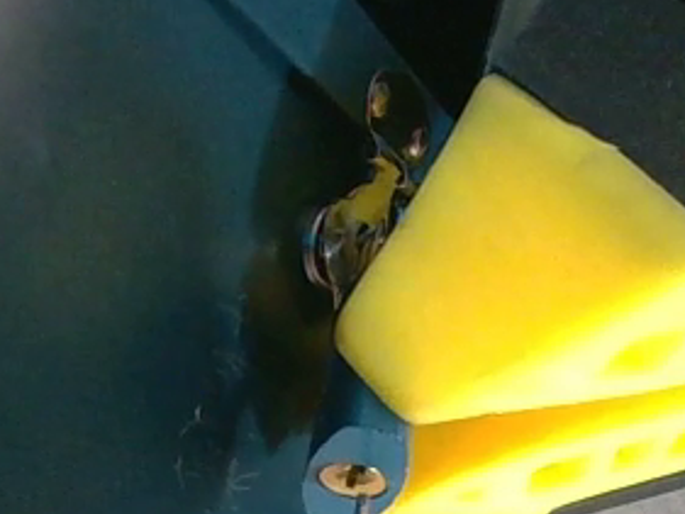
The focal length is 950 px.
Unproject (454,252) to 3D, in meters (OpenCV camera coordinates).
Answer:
(0.012, 0.000, 0.105)

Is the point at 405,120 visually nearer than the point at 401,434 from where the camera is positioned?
No

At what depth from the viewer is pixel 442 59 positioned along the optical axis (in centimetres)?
19.0

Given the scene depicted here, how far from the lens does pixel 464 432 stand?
0.12 m

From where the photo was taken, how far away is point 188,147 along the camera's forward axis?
0.304 ft

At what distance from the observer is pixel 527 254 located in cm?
10.2

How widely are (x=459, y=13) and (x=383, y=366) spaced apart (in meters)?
0.10

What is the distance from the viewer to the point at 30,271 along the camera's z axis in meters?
0.08

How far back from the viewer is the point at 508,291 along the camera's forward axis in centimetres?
10.2

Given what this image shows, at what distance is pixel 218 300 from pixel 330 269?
0.02m

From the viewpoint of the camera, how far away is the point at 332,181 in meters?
0.12

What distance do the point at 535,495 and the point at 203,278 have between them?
5.9 centimetres

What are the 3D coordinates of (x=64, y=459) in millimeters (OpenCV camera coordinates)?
(-26, 19, 85)

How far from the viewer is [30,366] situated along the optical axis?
0.259 ft

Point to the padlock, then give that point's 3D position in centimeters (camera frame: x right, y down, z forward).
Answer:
(381, 461), at (0.4, 2.3, 10.5)

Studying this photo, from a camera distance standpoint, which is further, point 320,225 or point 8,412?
point 320,225

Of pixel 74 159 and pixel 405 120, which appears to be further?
pixel 405 120
